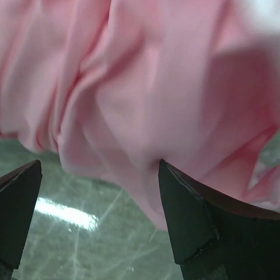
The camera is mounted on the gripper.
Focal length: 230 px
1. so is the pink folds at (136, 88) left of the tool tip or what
No.
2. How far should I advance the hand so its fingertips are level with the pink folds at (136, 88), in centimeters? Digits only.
3.7
